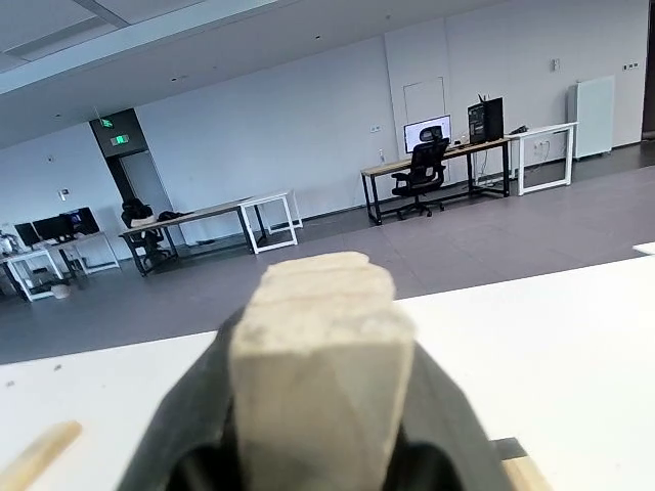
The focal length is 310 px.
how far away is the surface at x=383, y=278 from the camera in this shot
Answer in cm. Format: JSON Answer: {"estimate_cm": 8.0}
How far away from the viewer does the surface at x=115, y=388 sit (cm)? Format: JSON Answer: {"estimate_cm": 40.8}
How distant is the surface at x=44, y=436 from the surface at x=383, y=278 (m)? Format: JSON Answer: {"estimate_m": 0.467}
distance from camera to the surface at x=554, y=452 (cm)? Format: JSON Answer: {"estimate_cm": 21.8}
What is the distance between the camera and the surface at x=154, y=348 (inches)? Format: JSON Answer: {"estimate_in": 18.7}
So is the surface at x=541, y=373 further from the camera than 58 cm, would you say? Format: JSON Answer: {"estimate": false}
